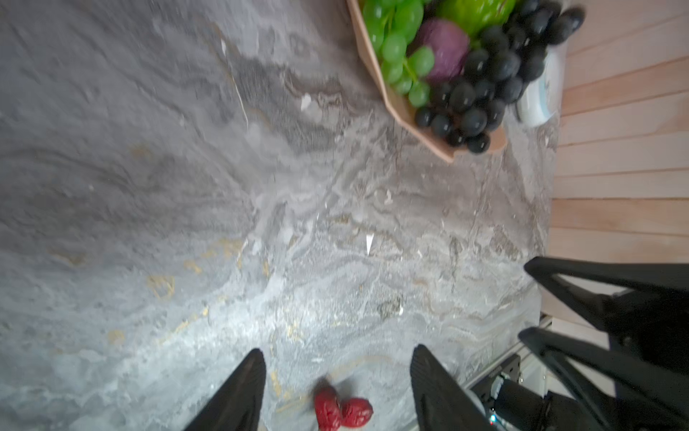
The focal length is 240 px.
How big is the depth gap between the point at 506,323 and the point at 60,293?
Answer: I'd say 13.0 inches.
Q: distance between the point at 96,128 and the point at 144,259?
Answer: About 2.8 inches, straight-line.
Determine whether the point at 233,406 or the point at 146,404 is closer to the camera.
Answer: The point at 233,406.
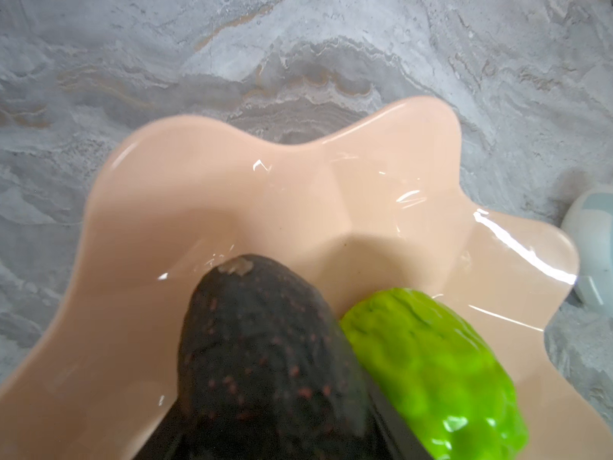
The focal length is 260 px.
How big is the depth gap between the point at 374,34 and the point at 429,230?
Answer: I'd say 1.9 inches.
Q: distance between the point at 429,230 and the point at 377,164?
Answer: About 1.9 inches, straight-line.
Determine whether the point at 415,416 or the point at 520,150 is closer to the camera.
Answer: The point at 415,416.
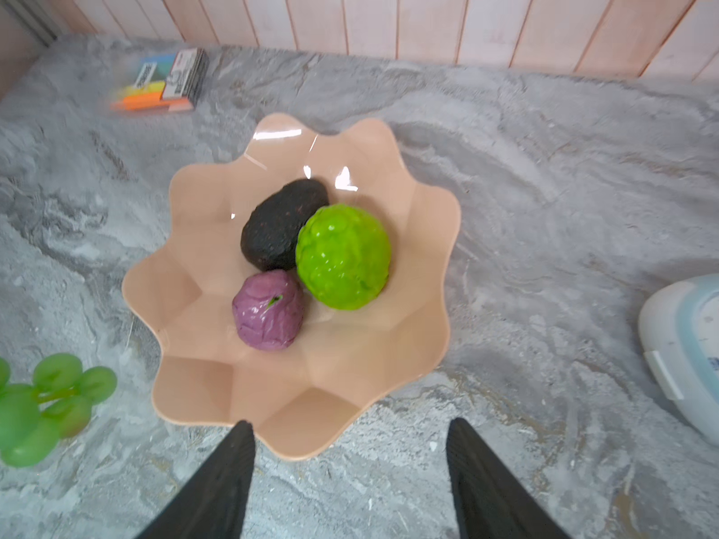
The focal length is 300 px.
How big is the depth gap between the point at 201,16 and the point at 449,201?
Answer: I'd say 8.2 inches.
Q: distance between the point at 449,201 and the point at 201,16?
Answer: About 18.6 inches, straight-line.
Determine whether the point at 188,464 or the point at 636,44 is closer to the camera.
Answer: The point at 188,464.
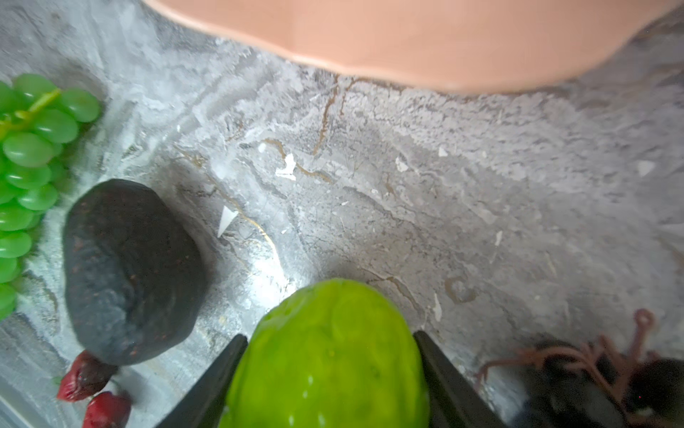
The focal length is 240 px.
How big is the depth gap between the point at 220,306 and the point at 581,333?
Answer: I'd say 1.8 inches.
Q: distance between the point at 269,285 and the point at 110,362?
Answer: About 3.0 inches, straight-line.
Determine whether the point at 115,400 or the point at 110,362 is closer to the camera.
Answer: The point at 110,362.
